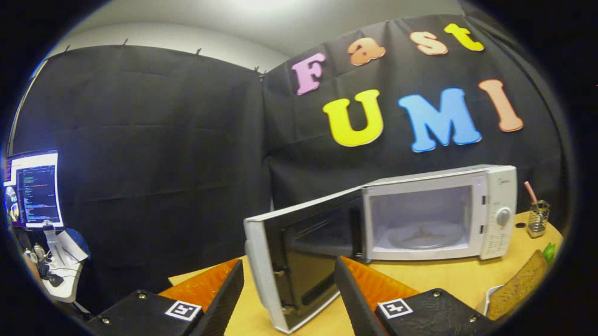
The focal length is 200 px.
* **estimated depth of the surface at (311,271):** 262mm
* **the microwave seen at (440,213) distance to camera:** 462mm
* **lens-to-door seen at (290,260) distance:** 225mm
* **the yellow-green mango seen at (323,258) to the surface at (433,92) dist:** not visible
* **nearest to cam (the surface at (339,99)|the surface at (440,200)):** the surface at (440,200)
